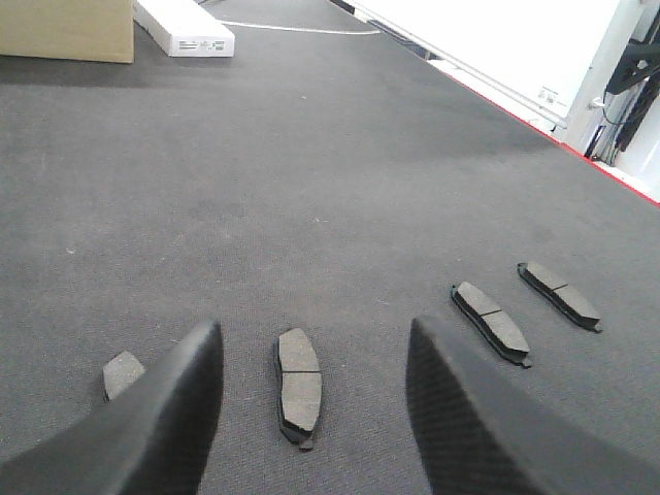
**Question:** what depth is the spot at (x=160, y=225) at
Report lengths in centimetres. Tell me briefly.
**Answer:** Depth: 56.7 cm.

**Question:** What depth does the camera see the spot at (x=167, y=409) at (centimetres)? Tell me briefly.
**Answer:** 8.6 cm.

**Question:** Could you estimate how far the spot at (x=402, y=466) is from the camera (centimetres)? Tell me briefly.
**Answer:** Roughly 38.6 cm.

